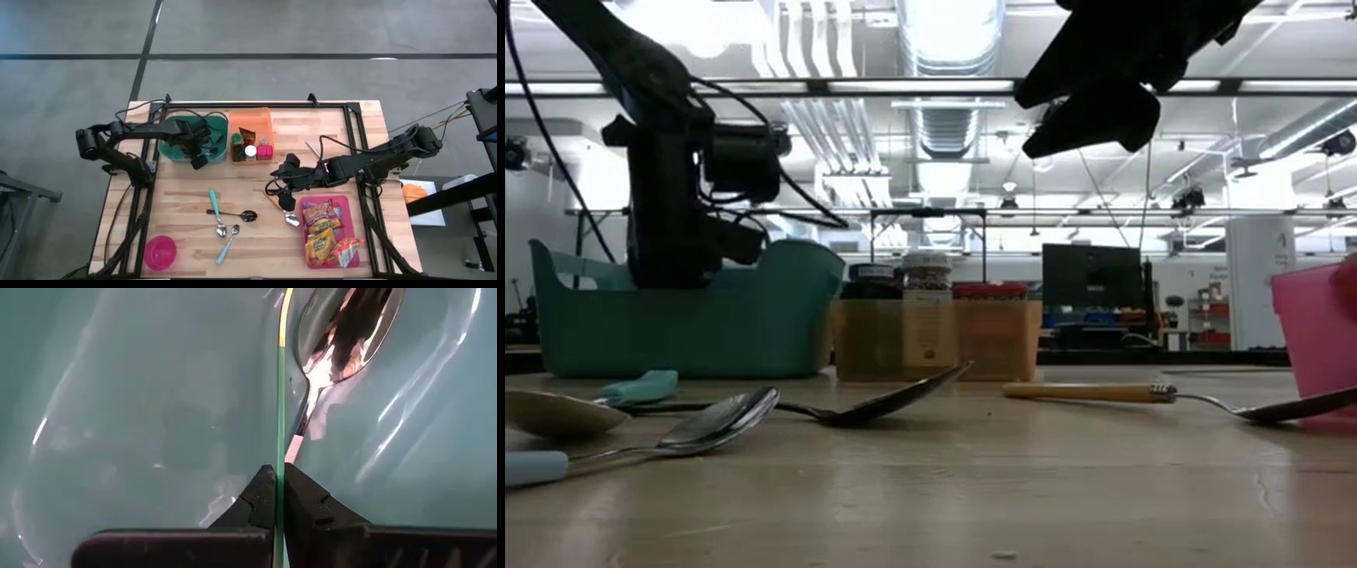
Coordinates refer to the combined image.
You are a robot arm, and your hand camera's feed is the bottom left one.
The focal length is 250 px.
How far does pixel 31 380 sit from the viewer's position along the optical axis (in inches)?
4.78

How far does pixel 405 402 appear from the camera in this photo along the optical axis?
0.119 meters

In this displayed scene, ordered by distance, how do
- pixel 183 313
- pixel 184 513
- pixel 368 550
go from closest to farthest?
pixel 368 550, pixel 183 313, pixel 184 513

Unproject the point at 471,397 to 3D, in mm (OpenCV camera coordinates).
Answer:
(105, -16, 118)

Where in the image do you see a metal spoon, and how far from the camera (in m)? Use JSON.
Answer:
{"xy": [346, 327], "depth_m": 0.111}

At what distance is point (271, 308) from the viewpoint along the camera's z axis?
0.367ft

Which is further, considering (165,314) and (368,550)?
(165,314)

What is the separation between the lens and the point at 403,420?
0.397ft

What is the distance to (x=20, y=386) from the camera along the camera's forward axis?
122mm

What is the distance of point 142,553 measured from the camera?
3.6 cm

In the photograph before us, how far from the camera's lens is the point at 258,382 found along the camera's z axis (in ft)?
0.390

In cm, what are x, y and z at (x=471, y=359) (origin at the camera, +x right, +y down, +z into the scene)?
(10.2, -3.2, 11.4)

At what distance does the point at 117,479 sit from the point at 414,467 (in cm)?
15.4

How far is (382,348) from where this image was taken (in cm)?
11.4

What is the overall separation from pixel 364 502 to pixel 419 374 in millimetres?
68

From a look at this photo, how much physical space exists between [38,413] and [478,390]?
0.215 m

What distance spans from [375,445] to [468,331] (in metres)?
0.064

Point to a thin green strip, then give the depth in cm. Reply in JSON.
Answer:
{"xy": [281, 382], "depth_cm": 11.9}
